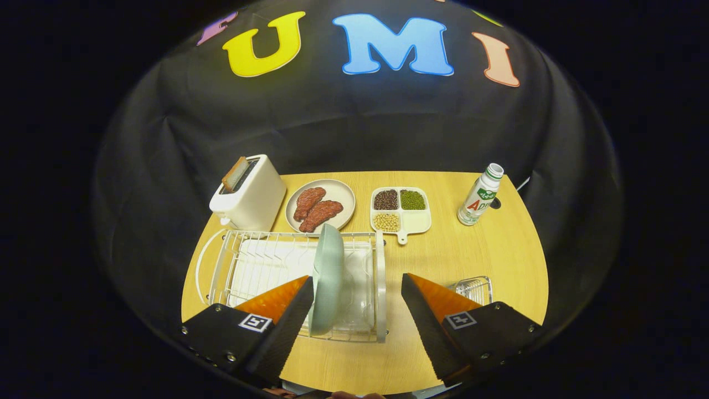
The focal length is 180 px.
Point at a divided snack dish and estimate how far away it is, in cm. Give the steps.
Pixel: (414, 219)
Endpoints: (370, 215), (430, 215)
Apparent span = 430 - 370 = 60 px
Physical span ≈ 15.7 cm
Distance from the camera = focal length · physical span / apparent span = 180 · 15.7 / 60 = 47.1 cm
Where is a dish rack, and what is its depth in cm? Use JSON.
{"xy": [264, 259], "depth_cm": 39.2}
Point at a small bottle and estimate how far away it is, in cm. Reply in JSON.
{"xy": [483, 192], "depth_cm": 32.2}
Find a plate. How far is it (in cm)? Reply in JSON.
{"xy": [338, 192], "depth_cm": 53.1}
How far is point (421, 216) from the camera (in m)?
0.443
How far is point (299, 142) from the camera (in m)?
0.587
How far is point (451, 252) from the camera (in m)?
0.380
